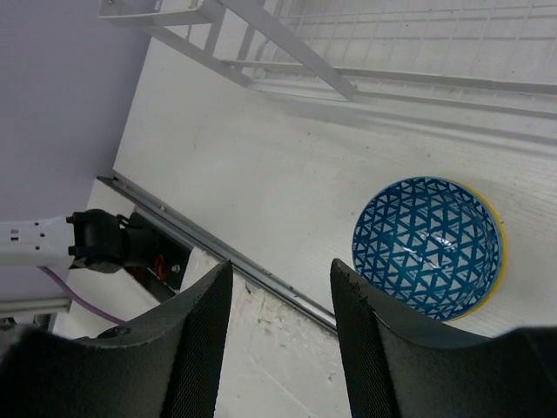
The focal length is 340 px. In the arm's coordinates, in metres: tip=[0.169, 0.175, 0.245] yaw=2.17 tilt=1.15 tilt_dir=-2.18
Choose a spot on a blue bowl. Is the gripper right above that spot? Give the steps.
Blue bowl: at (426, 248)
Where the gripper would land: (424, 260)
Error right in the picture: about 0.002 m
Error up in the picture: about 0.011 m
Picture right, in the arm's axes = (cos(yaw), sin(yaw)) = (cos(2.17), sin(2.17)) = (-0.564, 0.826)
Picture up, in the arm's axes = (-sin(yaw), cos(yaw)) = (-0.826, -0.564)
Move = error right * picture right + error up * picture up = 0.002 * (-0.564, 0.826) + 0.011 * (-0.826, -0.564) = (-0.010, -0.005) m
Target = tip + move = (0.169, 0.175) + (-0.010, -0.005) = (0.159, 0.170) m
Distance to move = sqrt((-0.010)^2 + (-0.005)^2) = 0.011 m
Lined up (within 0.02 m)? 0.011 < 0.02, so yes
